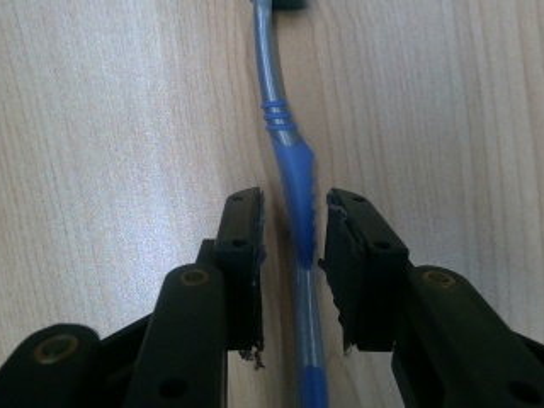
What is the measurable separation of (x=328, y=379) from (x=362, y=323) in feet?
0.19

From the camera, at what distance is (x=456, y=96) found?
120mm

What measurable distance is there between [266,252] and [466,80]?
0.09 metres

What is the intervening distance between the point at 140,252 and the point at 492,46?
131mm

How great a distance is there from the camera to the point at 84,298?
0.12 m

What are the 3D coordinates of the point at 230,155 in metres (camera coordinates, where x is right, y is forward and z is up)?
(-0.013, 0.118, 0.016)

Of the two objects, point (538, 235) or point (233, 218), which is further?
point (538, 235)

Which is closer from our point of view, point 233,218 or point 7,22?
point 233,218

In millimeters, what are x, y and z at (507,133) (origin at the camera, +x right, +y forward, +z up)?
(76, 122, 23)

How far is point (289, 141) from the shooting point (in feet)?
0.36

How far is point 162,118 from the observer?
11.6cm

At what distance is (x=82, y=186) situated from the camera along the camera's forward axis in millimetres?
117

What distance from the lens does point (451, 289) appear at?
0.07 metres

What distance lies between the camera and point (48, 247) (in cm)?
11.8

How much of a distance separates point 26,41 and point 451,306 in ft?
0.45

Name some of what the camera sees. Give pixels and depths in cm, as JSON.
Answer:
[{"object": "toothbrush", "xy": [298, 196], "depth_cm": 10.9}]

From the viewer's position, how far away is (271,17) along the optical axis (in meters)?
0.11
